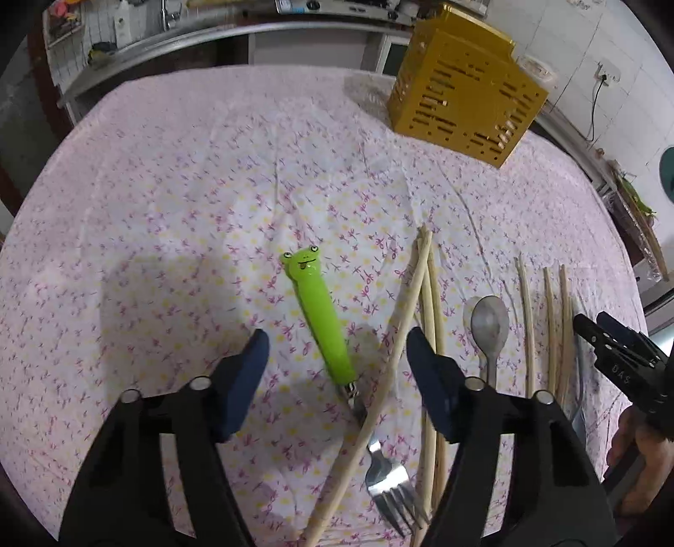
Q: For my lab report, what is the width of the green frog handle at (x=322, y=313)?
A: Around 1.7cm
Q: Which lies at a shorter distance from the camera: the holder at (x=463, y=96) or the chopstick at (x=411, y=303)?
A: The chopstick
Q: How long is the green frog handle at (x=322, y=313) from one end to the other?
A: Around 8.1cm
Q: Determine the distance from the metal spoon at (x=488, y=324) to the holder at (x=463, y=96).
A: Around 21.9cm
